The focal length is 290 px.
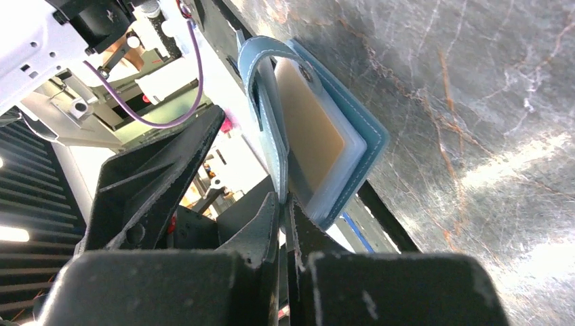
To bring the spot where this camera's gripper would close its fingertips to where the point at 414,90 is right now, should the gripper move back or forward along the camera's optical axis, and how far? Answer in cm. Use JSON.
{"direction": "back", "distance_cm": 3.3}

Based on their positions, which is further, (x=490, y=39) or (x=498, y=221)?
(x=498, y=221)

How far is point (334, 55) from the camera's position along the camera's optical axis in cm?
15.5

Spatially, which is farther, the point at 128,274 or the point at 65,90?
the point at 65,90

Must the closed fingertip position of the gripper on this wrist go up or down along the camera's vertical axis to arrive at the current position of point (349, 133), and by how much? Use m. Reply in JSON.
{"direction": "up", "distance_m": 0.031}

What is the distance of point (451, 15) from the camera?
0.086m

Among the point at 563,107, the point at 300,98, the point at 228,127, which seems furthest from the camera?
the point at 228,127

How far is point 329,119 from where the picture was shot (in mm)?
144

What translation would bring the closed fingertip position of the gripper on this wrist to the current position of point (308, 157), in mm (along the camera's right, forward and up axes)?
(13, 2, 20)

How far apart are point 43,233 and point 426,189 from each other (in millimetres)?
3509

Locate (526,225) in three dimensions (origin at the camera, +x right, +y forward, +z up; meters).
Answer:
(0.086, 0.104, -0.022)

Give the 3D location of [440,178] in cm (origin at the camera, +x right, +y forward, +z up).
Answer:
(7.0, 13.3, -0.7)

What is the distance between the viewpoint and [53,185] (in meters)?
3.176

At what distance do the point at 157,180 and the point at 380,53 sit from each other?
5.21 inches

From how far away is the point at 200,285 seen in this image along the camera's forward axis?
3.2 centimetres

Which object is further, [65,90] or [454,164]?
[65,90]

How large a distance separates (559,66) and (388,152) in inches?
3.62

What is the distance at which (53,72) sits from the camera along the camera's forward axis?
1.099 feet

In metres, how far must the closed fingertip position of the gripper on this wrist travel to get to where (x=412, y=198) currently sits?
0.074

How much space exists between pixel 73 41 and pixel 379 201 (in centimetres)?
37.6

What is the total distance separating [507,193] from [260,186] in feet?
0.517

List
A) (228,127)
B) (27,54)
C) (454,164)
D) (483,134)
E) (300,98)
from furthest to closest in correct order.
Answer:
(228,127) → (27,54) → (300,98) → (454,164) → (483,134)

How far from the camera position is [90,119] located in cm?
94.8

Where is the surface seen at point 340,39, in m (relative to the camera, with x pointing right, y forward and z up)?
(0.027, 0.142, 0.061)

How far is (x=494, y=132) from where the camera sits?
0.094m

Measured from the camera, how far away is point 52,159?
3.436 metres

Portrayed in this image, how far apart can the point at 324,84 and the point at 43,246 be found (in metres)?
3.391
